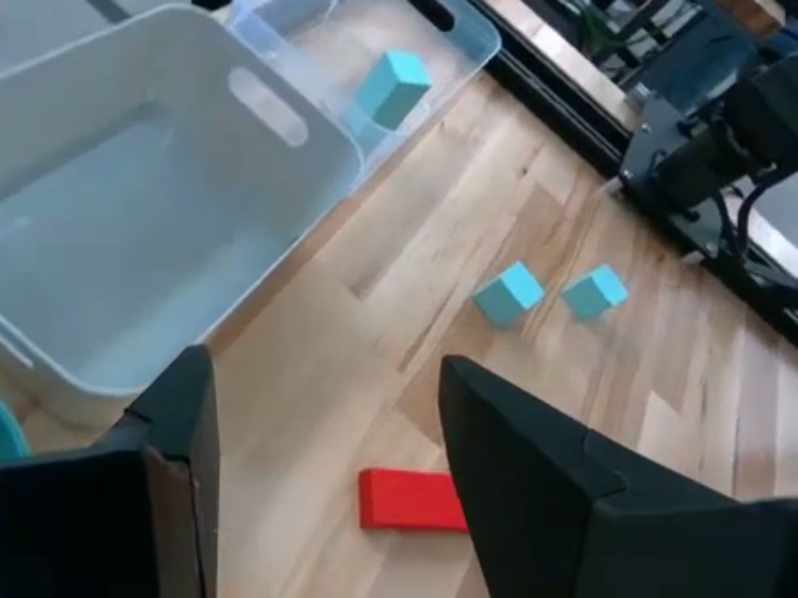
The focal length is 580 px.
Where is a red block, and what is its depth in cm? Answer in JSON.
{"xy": [407, 499], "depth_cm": 29.8}
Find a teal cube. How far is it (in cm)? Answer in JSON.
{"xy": [514, 291], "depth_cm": 38.7}
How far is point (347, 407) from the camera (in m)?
0.324
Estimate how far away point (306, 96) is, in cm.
31.2
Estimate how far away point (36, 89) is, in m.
0.258
